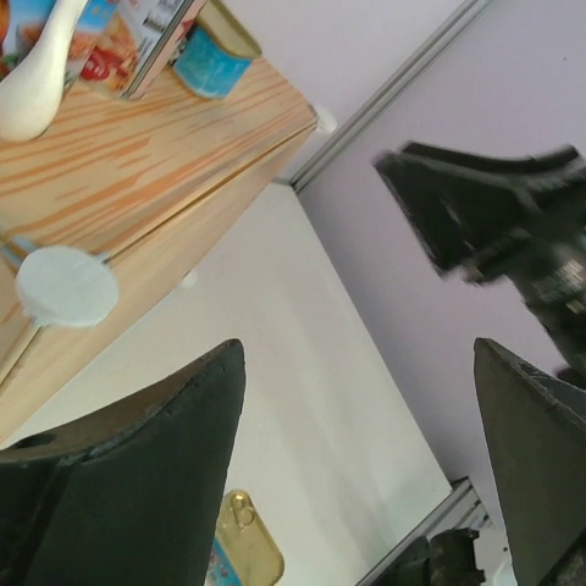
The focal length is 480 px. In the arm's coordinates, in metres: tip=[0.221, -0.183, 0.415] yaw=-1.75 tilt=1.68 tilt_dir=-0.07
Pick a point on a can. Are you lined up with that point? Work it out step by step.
Can: pixel (221, 49)
Where the gripper would land if lowered straight down: left of the image
Error right in the image ≈ -0.088 m, ignoring height (the point only appears right of the landing spot because of the viewpoint)
Error up in the image ≈ 0.282 m
Image right, in the arm's axes = (cos(yaw), sin(yaw)) = (cos(-1.75), sin(-1.75)) = (-0.178, -0.984)
Image up, in the arm's axes = (-sin(yaw), cos(yaw)) = (0.984, -0.178)
Move = error right · image right + error up · image up = -0.088 · (-0.178, -0.984) + 0.282 · (0.984, -0.178) = (0.293, 0.036) m
New position = tip + move = (0.221, -0.183) + (0.293, 0.036) = (0.514, -0.147) m
Distance to move = √(0.293² + 0.036²) = 0.295 m
Lined up (within 0.02 m)? 0.295 ≥ 0.02, so no
